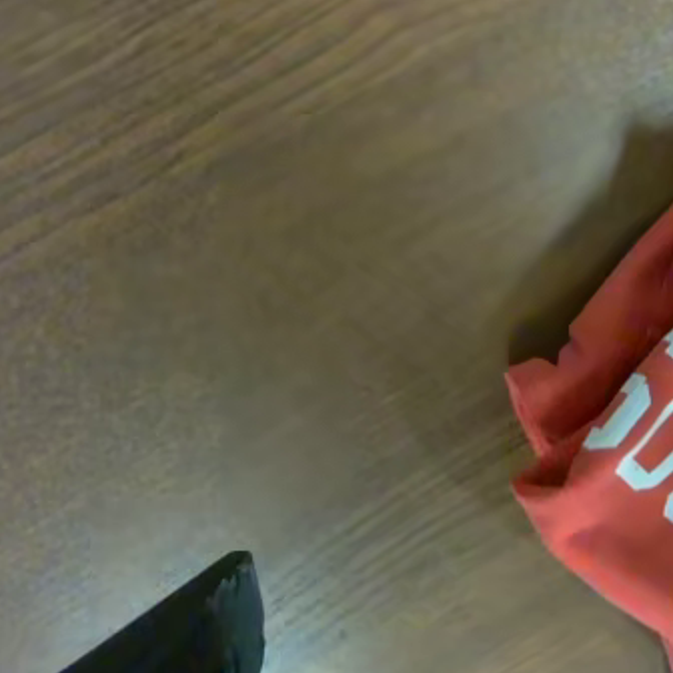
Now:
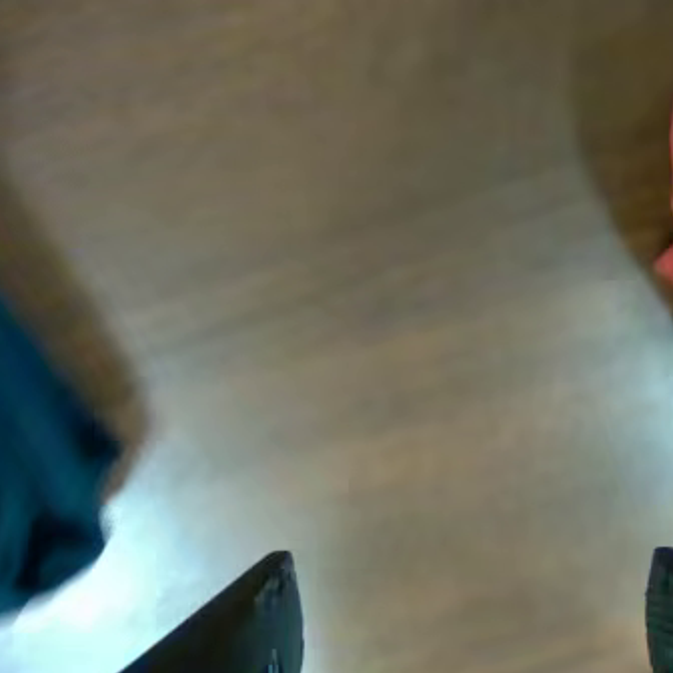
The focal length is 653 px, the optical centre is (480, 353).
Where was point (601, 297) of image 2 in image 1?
[499, 569]
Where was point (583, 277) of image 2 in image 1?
[472, 556]
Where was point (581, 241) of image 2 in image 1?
[457, 525]
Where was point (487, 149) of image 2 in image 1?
[330, 474]
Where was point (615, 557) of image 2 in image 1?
out of view
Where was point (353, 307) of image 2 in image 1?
hidden
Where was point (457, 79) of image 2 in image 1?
[279, 424]
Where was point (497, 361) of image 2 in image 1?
[410, 656]
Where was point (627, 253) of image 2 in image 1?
[511, 522]
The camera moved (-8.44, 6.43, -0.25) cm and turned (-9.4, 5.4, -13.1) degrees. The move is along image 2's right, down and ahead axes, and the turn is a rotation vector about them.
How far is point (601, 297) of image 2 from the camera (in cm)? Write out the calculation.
In image 1: (499, 569)
Lens distortion: small
Without the rotation = (499, 569) rotated by (9.4, -5.4, 13.1) degrees = (402, 449)
Disparity in x = 402 - 601 = -199 px
Pixels from centre = 402 - 480 = -78 px
Depth = (focal length · move right - pixels from centre · move ahead) / disparity = (653 · (-8.44) - (-78) · (-0.25)) / (-199) = (-5511.32 - 19.5) / (-199) = -5530.82 / (-199) = 27.8 cm
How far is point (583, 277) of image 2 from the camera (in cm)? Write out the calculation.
In image 1: (472, 556)
Lens distortion: small
Without the rotation = (472, 556) rotated by (9.4, -5.4, 13.1) degrees = (379, 432)
Disparity in x = 379 - 583 = -204 px
Pixels from centre = 379 - 480 = -101 px
Depth = (focal length · move right - pixels from centre · move ahead) / disparity = (653 · (-8.44) - (-101) · (-0.25)) / (-204) = (-5511.32 - 25.25) / (-204) = -5536.57 / (-204) = 27.1 cm
